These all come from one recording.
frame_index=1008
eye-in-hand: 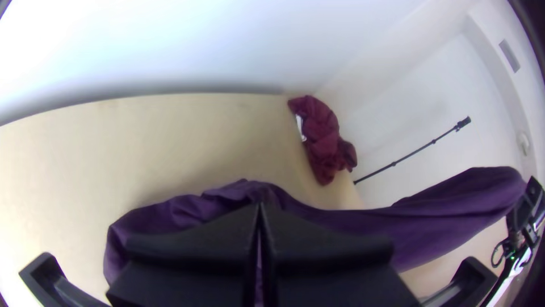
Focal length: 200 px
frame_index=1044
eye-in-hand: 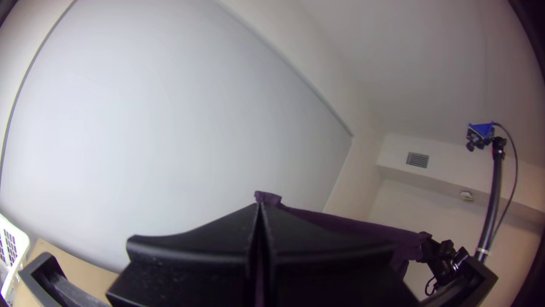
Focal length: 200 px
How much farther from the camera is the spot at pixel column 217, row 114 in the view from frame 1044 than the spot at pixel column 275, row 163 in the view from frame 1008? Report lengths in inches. 14.4 inches
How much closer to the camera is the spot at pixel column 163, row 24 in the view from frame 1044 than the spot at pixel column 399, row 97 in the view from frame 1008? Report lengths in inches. 25.4 inches
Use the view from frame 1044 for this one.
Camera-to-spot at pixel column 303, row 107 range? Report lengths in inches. roughly 41.3 inches
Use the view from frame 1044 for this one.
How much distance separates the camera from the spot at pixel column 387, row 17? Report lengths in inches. roughly 24.2 inches
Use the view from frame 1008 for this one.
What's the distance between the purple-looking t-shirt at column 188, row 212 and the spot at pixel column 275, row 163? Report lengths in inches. roughly 9.2 inches
